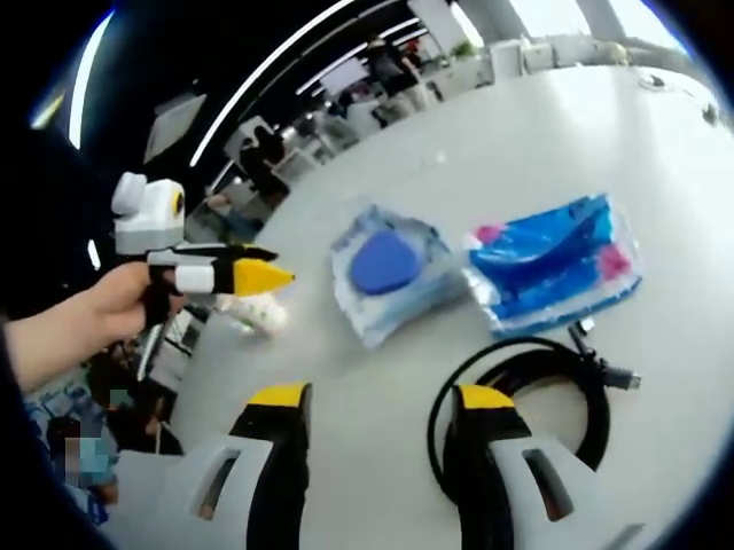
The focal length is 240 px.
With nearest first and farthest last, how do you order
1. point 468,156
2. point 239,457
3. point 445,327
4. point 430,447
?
1. point 239,457
2. point 430,447
3. point 445,327
4. point 468,156

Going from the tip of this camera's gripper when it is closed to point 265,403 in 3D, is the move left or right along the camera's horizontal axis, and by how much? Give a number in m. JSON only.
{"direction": "left", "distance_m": 0.057}

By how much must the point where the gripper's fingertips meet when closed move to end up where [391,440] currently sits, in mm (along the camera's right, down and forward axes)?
(-2, 61, 20)

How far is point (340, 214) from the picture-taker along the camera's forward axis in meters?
0.467

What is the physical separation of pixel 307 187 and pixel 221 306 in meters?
0.723

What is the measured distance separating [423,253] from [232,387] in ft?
1.161

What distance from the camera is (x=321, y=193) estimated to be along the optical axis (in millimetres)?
683

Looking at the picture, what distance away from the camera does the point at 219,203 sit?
351.2cm

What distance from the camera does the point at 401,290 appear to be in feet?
0.752

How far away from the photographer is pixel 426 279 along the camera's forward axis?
0.217 metres

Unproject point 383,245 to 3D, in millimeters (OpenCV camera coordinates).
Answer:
(6, -41, 286)

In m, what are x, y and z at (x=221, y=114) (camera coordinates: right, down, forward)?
(-2.730, -2.904, 2.811)

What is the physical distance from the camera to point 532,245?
153mm

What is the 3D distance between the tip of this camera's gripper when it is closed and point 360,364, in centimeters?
8.9

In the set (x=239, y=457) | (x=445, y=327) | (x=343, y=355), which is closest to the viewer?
(x=239, y=457)

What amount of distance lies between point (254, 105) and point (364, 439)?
5.083m

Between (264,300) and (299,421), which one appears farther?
(264,300)

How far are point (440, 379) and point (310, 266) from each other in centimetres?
29.9

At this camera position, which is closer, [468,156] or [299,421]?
[299,421]

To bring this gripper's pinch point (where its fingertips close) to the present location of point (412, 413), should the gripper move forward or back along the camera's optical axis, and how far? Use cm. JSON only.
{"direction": "forward", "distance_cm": 2.7}

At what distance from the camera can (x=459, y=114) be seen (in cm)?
51.7

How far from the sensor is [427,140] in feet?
1.599

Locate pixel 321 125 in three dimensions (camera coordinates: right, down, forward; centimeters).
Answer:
(-80.6, -219.7, 286.7)

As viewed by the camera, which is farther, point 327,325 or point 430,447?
point 327,325

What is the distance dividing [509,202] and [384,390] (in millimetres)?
225

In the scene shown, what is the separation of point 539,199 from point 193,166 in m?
5.567

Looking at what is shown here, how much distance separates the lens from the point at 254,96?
304.9cm
